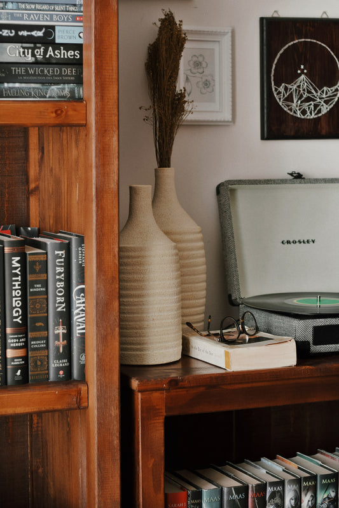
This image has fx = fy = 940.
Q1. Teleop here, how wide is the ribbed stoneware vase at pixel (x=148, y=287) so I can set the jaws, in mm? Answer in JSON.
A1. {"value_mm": 104}

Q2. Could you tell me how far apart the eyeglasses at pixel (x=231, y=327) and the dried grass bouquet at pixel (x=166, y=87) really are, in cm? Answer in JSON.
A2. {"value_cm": 48.6}

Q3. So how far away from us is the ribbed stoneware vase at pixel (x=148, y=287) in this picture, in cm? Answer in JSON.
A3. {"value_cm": 162.5}

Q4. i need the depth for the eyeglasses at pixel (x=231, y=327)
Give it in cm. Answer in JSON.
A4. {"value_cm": 181.8}

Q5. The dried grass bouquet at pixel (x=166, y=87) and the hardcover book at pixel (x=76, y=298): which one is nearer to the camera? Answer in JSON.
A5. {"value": "hardcover book"}

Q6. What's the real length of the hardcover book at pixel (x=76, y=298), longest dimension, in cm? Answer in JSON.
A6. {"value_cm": 25.0}

